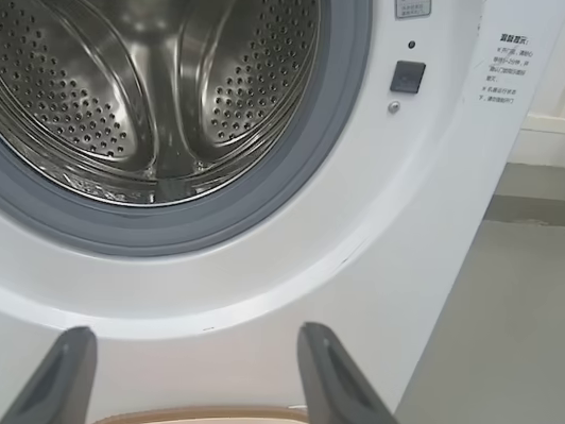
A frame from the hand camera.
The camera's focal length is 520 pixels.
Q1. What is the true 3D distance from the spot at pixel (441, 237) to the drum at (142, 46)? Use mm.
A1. 424 mm or so.

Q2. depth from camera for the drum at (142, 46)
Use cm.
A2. About 65.0 cm from the camera.

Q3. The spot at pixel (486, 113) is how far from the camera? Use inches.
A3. 16.9 in or so.

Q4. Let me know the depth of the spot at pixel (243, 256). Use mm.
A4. The depth is 469 mm.

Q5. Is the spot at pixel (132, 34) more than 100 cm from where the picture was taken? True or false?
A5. False

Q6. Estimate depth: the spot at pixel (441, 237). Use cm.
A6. Roughly 47.6 cm from the viewpoint.

